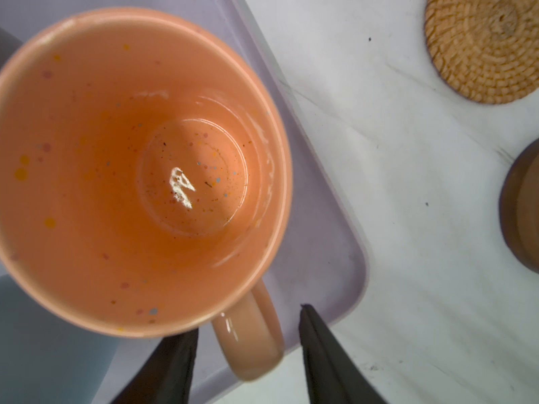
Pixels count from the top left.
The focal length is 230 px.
Can you tell me the distance from the gripper's fingers to the rattan coaster near (497, 44)? Round it.

approx. 0.24 meters

